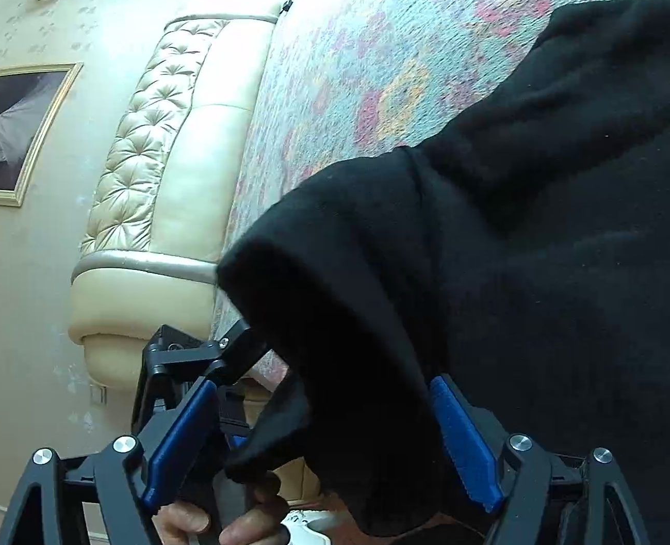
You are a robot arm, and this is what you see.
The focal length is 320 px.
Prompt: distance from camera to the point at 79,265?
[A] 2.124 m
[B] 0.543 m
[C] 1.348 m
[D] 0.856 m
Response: D

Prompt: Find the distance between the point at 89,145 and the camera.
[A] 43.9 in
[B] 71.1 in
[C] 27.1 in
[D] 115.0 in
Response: A

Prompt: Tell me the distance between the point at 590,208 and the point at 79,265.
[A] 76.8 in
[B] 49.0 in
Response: B

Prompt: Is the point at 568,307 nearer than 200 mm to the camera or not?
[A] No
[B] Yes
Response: B

